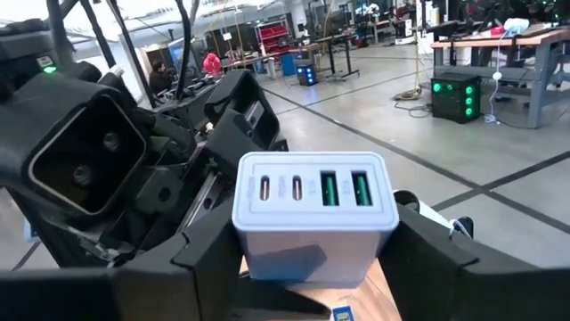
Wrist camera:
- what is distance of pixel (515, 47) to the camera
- It's roughly 2.75 metres from the lens.
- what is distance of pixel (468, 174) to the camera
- It's roughly 2.35 metres from the lens.
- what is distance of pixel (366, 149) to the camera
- It's roughly 3.19 metres from the lens.
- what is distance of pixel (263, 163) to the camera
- It's roughly 0.09 metres from the lens.
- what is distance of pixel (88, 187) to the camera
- It's roughly 0.12 metres from the lens.
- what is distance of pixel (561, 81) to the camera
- It's roughly 2.86 metres from the lens.
